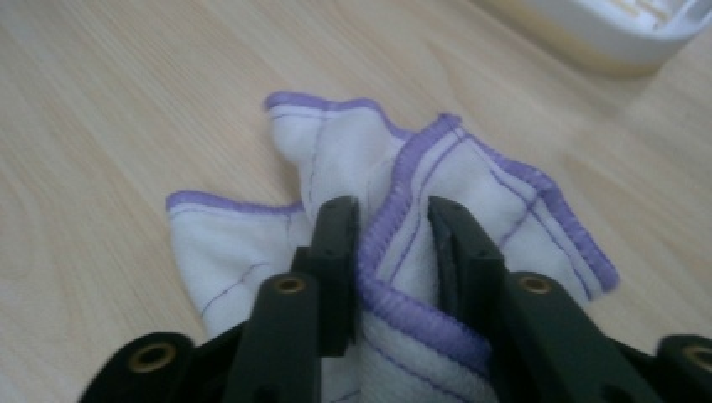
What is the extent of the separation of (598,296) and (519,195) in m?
0.045

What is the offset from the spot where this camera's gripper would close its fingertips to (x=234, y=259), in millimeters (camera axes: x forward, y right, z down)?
(11, -50, 13)

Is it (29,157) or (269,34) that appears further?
(269,34)

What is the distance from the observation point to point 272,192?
0.501 ft

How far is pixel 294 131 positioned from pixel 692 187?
0.175 m

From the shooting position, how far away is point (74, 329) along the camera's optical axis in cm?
13.0

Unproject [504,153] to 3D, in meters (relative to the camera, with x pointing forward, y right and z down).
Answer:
(0.163, 0.067, -0.021)

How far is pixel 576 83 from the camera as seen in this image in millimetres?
181

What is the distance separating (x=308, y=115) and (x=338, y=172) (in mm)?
43

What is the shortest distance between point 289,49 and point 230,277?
121 mm

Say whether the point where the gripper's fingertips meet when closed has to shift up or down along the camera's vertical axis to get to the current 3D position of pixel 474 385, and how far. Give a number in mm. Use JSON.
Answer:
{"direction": "down", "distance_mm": 32}

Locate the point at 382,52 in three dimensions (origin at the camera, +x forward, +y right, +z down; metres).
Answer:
(0.185, 0.014, -0.075)

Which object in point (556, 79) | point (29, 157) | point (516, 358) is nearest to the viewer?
point (516, 358)

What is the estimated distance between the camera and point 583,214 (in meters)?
0.153

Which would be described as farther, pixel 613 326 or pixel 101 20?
pixel 101 20

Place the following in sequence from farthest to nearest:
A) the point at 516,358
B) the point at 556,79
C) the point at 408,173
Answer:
the point at 556,79 → the point at 408,173 → the point at 516,358

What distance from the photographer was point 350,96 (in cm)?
17.3

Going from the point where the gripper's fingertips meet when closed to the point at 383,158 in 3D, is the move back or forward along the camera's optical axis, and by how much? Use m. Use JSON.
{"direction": "forward", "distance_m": 0.027}

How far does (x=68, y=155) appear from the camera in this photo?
0.157 m

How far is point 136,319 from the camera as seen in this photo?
0.132 metres

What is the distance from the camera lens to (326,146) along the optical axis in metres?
0.136

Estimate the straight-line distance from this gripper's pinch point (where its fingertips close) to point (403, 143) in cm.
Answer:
5.0

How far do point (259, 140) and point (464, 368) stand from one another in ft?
0.410

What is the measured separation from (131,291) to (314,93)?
0.371 ft

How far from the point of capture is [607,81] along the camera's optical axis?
18.2 cm

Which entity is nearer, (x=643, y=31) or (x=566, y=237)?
(x=566, y=237)

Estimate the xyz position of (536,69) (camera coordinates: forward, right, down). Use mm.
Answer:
(184, 92, -67)
